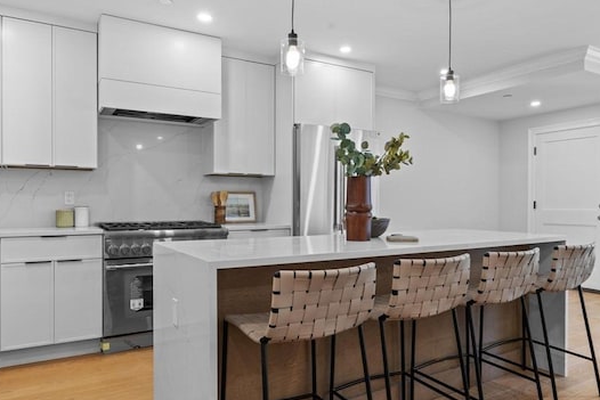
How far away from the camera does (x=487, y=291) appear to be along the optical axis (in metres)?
2.20

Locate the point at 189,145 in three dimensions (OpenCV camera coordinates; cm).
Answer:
(-104, -52, 433)

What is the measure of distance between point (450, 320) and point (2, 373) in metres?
2.94

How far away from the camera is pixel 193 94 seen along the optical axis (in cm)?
383

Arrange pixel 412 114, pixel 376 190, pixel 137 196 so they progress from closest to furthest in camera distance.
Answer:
1. pixel 137 196
2. pixel 376 190
3. pixel 412 114

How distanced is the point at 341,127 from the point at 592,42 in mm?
3065

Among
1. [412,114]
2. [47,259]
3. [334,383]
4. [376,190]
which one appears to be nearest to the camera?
[334,383]

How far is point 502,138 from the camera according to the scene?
661 cm

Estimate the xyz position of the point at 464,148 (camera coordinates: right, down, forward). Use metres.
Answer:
(2.30, -0.72, 6.28)

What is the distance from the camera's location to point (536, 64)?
4.43 m

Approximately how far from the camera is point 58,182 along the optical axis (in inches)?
149

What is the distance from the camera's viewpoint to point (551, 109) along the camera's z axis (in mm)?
5778

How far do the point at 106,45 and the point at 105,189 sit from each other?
120 centimetres

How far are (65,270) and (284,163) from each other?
202 centimetres

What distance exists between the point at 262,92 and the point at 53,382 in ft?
9.47

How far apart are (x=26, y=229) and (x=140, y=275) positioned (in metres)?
0.90

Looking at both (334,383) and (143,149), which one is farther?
(143,149)

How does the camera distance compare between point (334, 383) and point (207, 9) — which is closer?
point (334, 383)

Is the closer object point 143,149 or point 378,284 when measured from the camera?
point 378,284

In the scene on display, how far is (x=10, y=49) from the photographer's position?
3352mm

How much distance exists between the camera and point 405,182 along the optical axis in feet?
18.8

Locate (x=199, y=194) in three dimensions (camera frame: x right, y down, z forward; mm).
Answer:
(-967, -54, 4379)

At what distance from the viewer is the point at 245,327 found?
173 centimetres
